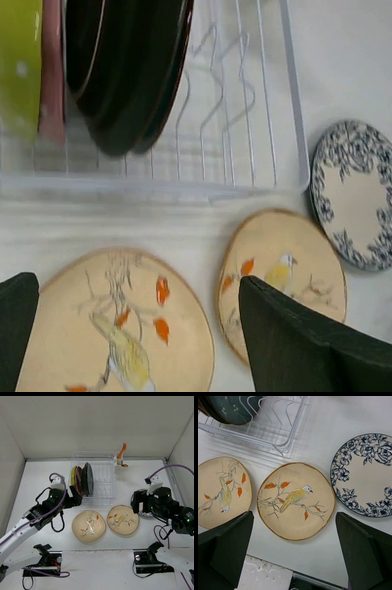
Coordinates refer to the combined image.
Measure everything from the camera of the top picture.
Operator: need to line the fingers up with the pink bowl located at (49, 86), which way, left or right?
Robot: left
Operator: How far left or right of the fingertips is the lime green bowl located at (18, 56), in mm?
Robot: left by 69
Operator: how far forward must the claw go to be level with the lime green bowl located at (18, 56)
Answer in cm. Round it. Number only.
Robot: 13
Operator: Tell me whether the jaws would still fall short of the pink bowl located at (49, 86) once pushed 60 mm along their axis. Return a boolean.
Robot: true
